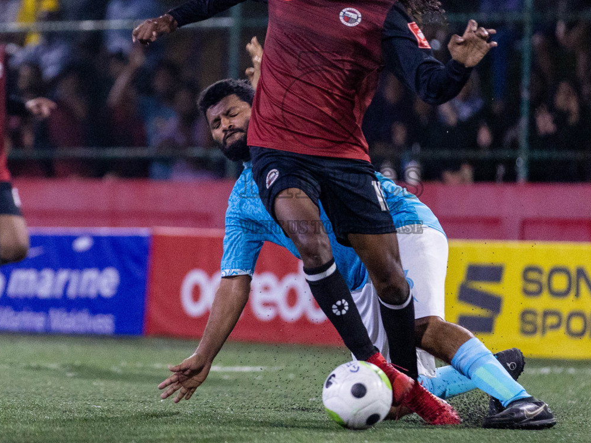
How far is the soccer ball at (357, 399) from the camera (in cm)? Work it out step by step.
Opposite edges: (322, 394), (392, 394)
Physical span ≈ 26.3 cm
Apparent span = 392 - 322 = 70 px
Focal length ≈ 2290 px
Depth = focal length * physical span / apparent span = 2290 * 26.3 / 70 = 860.4 cm
